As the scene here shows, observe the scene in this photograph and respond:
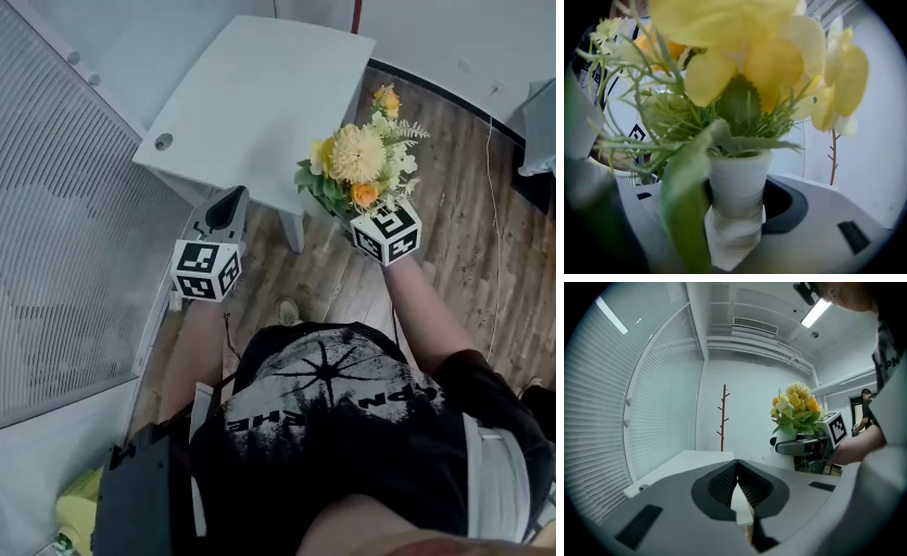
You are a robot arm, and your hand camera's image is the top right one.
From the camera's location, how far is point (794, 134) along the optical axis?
3.353ft

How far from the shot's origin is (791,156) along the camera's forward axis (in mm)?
967

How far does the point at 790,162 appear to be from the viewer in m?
0.954

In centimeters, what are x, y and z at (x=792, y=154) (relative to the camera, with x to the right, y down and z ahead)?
(77.9, 25.1, 97.5)

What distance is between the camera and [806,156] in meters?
0.998

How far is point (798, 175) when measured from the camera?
3.134ft

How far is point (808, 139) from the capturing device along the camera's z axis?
1.038 meters

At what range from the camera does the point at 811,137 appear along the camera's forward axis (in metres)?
1.046

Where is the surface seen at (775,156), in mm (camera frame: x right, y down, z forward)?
(481, 245, 907)

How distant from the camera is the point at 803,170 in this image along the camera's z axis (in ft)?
3.187

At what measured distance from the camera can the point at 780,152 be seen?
3.046 ft
